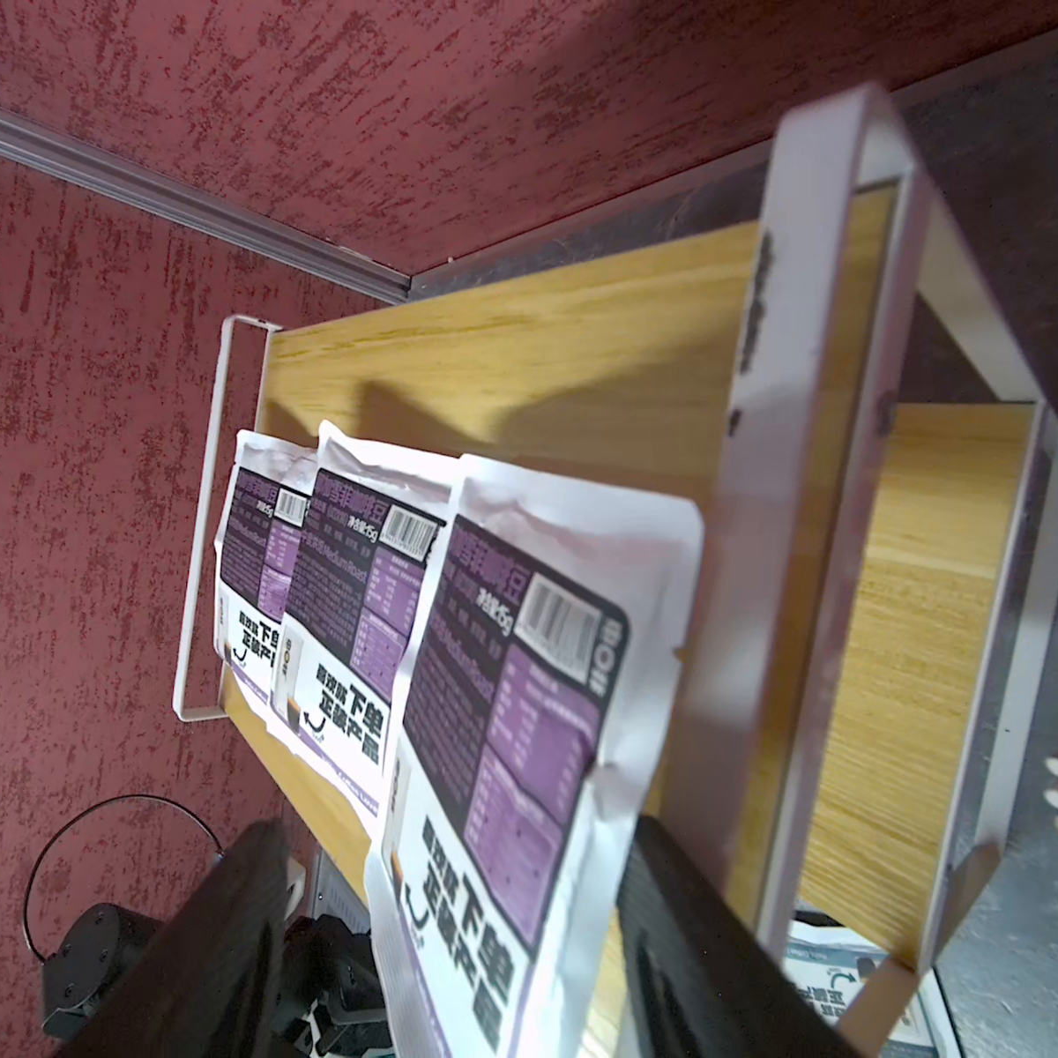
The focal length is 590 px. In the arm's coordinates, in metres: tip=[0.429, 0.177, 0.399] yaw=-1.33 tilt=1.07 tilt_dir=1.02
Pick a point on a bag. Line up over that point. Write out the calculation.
Bag: pixel (374, 534)
Where the gripper would land: (517, 838)
Offset right in the picture ~ -0.086 m
Offset up in the picture ~ 0.065 m
Picture right, in the arm's axes = (cos(yaw), sin(yaw)) = (cos(-1.33), sin(-1.33)) = (0.238, -0.971)
Picture up, in the arm's axes = (-sin(yaw), cos(yaw)) = (0.971, 0.238)
Move = offset right * picture right + offset up * picture up = -0.086 * (0.238, -0.971) + 0.065 * (0.971, 0.238) = (0.043, 0.099) m
Target = tip + move = (0.429, 0.177) + (0.043, 0.099) = (0.472, 0.276) m
Length of the move = sqrt(0.043**2 + 0.099**2) = 0.108 m
Already lined up (within 0.02 m)? 0.108 >= 0.02, so no
